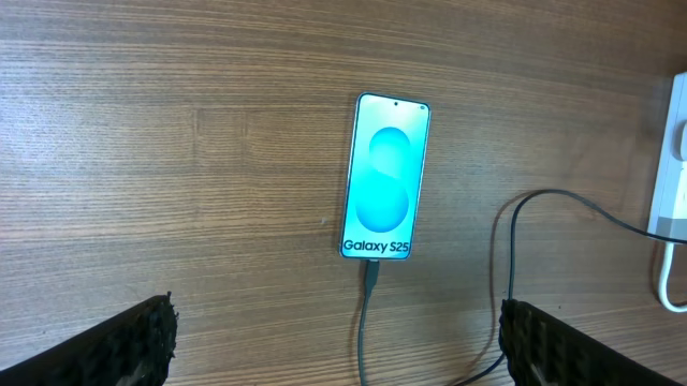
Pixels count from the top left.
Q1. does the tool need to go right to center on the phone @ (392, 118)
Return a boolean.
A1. true

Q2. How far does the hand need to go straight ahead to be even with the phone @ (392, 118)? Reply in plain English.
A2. 235 millimetres or so.

